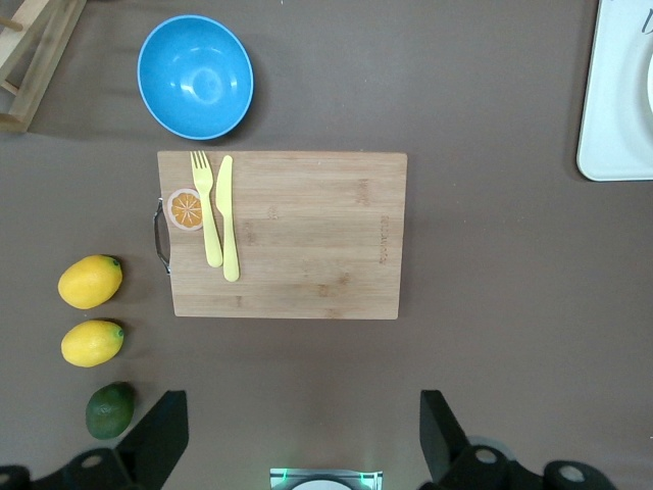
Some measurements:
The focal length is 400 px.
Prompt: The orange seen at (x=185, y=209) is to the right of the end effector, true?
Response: No.

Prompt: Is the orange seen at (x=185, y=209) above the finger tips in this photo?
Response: Yes.

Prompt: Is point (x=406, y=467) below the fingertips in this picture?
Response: Yes.

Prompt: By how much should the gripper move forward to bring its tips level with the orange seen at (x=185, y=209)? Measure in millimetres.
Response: 376 millimetres.

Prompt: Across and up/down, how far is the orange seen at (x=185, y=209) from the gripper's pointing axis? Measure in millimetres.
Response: Left: 185 millimetres; up: 83 millimetres.

